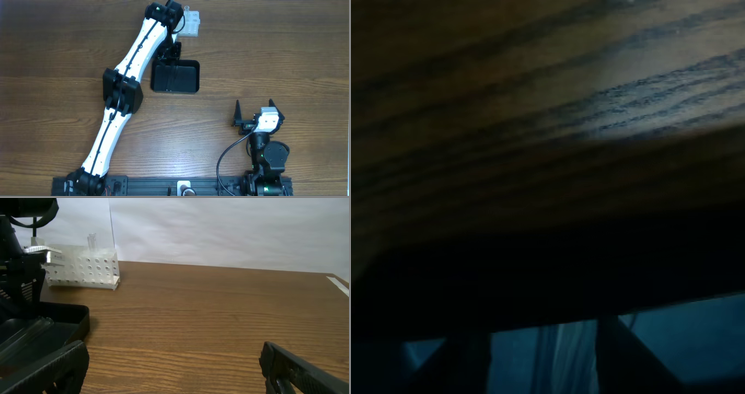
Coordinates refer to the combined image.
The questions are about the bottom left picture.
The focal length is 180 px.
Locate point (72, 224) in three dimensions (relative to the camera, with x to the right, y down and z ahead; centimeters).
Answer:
(-32.0, -23.3, 56.0)

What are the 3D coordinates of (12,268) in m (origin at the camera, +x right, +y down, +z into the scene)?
(-0.234, -0.043, 0.258)

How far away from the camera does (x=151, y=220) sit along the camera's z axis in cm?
55.1

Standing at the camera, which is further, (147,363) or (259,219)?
(259,219)

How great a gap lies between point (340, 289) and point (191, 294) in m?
0.459

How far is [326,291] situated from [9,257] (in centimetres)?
73.4

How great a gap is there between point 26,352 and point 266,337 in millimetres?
423

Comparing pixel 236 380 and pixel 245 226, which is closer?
pixel 236 380

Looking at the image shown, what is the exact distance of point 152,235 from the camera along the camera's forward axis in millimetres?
574

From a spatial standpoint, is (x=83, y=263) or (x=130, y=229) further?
(x=130, y=229)

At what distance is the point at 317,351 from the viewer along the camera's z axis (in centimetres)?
32.3

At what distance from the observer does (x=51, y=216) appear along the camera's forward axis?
11.76 inches

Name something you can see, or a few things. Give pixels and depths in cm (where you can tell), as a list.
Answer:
- white wall (229, 230): 55.7 cm
- rack (82, 269): 44.3 cm
- tray (77, 320)

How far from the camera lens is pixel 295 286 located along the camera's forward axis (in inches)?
21.13

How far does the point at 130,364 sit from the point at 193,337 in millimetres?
123

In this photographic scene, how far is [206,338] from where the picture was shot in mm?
335

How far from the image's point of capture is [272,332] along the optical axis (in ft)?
1.179

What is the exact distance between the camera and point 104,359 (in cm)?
28.5
